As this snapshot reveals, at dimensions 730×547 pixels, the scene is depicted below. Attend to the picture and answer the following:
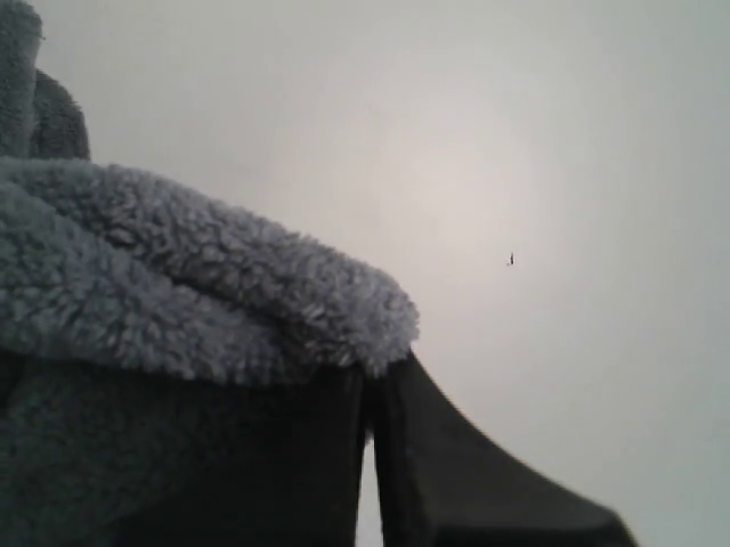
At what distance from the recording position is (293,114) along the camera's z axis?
0.29 m

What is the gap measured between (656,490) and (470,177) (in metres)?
0.22

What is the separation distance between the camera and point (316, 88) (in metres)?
0.29

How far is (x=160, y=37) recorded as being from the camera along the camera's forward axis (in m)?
0.27

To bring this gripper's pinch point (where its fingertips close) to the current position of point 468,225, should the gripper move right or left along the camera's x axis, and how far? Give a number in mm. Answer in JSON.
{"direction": "right", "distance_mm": 56}

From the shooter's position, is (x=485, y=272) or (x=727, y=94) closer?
(x=485, y=272)

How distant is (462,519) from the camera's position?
5.4 cm

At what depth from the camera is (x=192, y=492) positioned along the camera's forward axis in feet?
0.20

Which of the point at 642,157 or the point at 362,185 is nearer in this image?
the point at 362,185

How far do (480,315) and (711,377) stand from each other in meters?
0.17

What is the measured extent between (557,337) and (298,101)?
0.20 m

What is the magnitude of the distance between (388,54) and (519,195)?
10.8cm

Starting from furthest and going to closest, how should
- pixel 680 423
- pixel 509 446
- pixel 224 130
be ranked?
pixel 680 423, pixel 509 446, pixel 224 130

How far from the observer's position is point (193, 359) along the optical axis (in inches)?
4.25

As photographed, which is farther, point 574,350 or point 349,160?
point 574,350

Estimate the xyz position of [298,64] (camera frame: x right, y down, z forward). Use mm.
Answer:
(-34, -96, 289)

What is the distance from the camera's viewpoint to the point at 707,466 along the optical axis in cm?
35.0

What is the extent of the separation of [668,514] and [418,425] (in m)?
0.34

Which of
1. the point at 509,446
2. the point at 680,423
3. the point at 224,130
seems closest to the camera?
the point at 224,130

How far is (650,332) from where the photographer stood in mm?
344

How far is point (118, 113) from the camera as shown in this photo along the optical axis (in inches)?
10.32

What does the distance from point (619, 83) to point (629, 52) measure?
2.2 cm

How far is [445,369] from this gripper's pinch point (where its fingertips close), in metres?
0.19

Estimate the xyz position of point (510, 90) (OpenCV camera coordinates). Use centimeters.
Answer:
(8.4, -9.2, 32.6)

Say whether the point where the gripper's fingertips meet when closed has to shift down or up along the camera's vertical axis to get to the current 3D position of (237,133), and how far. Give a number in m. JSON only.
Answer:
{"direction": "up", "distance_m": 0.091}

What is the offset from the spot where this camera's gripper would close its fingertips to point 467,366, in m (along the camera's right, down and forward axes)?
(0.055, 0.030, 0.187)

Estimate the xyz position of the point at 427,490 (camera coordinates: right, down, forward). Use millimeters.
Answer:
(7, 26, 62)
